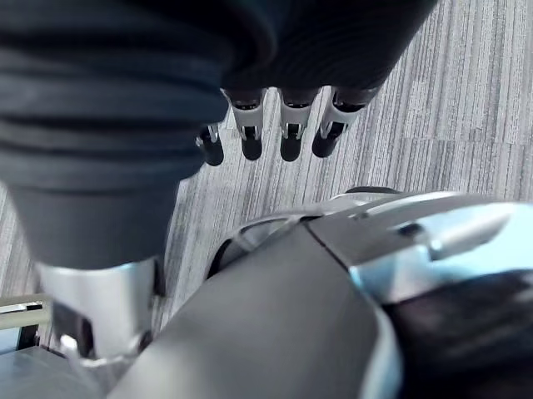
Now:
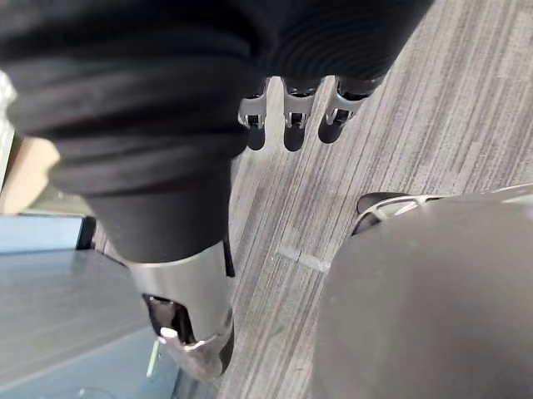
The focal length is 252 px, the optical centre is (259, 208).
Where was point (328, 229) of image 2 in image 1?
hidden
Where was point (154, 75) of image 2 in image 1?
on the gripper
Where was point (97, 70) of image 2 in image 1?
on the gripper
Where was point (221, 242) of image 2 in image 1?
on the gripper
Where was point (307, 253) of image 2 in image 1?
hidden
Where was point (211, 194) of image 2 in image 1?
on the gripper
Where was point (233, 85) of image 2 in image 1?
on the gripper
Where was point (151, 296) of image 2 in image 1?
on the gripper
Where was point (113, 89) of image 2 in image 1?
on the gripper
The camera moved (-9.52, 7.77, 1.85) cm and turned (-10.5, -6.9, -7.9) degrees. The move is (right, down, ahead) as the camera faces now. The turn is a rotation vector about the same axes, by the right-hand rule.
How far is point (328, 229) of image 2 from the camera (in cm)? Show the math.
In image 1: hidden, so can't triangulate
Depth ≈ 56.0 cm
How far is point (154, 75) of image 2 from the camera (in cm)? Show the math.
In image 1: it moves with the camera, so can't triangulate
Depth ≈ 4.7 cm
